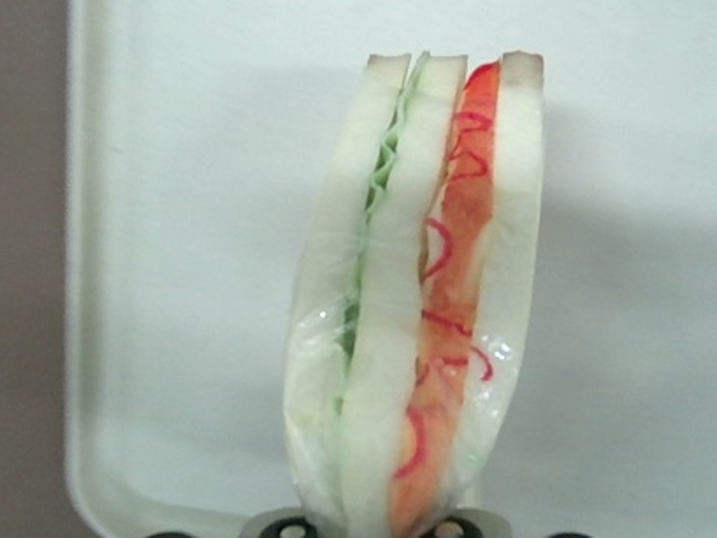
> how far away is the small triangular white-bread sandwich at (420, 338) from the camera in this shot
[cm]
It's roughly 11.8 centimeters from the lens.
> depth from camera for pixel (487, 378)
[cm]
About 11.9 centimeters from the camera.
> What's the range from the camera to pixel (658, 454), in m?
Estimated at 0.260 meters.
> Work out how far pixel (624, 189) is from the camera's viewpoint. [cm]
The depth is 23.3 centimeters.
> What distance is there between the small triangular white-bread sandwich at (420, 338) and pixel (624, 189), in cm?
The distance is about 14.8 centimeters.
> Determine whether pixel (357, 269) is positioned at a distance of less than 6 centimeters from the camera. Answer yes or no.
no
